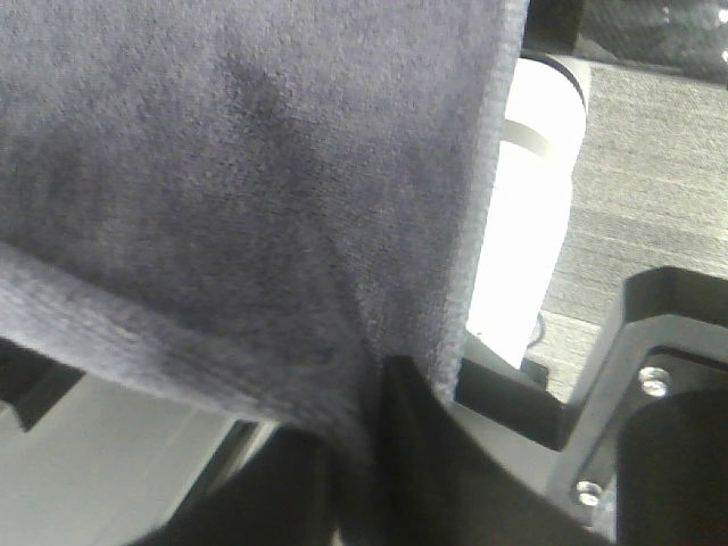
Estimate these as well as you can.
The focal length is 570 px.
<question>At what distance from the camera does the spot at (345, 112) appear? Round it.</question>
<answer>6 in.</answer>
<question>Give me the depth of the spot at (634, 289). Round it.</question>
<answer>8 in.</answer>
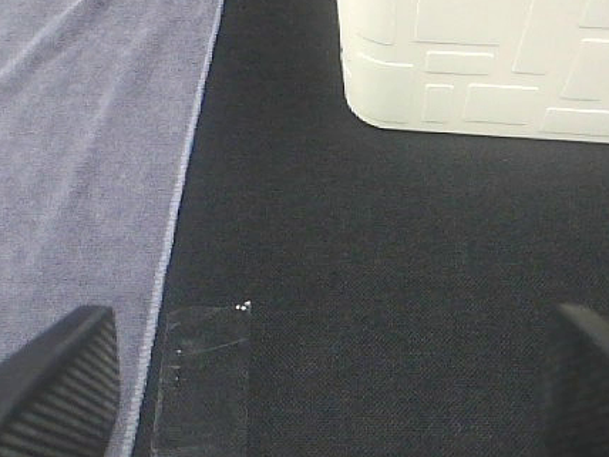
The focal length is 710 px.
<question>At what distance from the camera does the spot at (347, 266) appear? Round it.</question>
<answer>16 in.</answer>
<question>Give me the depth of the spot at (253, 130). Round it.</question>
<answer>18 in.</answer>
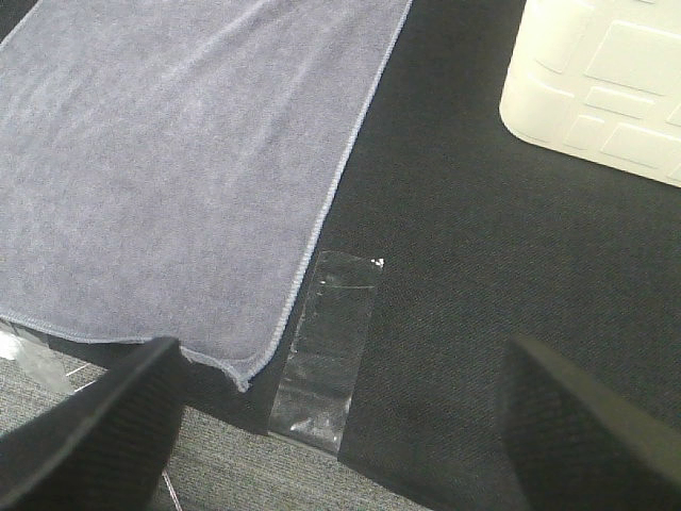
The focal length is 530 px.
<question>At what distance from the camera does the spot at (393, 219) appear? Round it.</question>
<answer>15 in.</answer>
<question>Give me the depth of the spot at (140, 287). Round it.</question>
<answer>14 in.</answer>
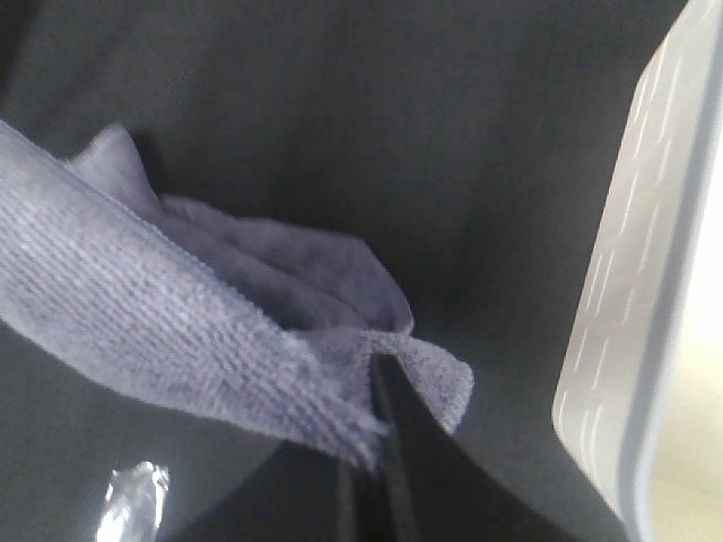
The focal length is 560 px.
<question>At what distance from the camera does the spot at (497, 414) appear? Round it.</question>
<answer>16 in.</answer>
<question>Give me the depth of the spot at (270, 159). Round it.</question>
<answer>19 in.</answer>
